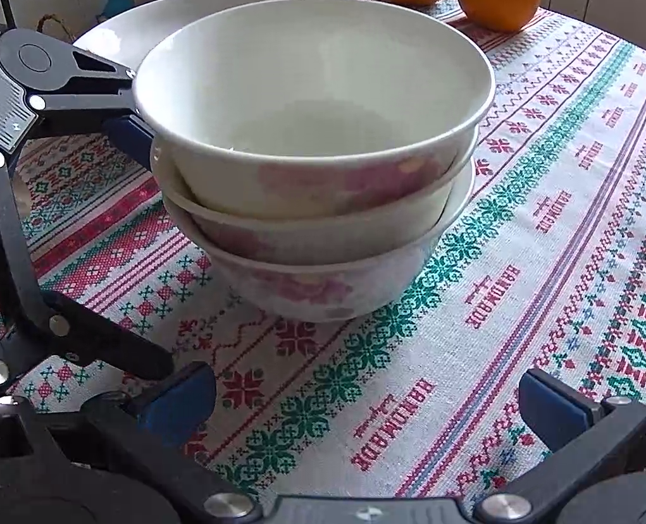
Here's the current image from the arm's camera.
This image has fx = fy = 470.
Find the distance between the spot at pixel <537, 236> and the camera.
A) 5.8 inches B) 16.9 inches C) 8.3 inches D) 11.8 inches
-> C) 8.3 inches
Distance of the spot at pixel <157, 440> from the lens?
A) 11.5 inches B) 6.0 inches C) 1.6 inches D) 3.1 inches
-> D) 3.1 inches
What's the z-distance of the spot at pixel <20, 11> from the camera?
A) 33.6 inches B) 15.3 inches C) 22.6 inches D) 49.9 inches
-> D) 49.9 inches
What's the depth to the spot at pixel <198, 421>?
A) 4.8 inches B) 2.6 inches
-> A) 4.8 inches
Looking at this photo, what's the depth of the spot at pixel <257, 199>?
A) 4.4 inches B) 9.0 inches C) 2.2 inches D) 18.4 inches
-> A) 4.4 inches
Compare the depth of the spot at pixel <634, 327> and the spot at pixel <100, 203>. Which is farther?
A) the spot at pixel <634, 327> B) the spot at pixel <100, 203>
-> B) the spot at pixel <100, 203>
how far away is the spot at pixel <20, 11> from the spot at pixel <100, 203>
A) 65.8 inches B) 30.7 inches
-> A) 65.8 inches
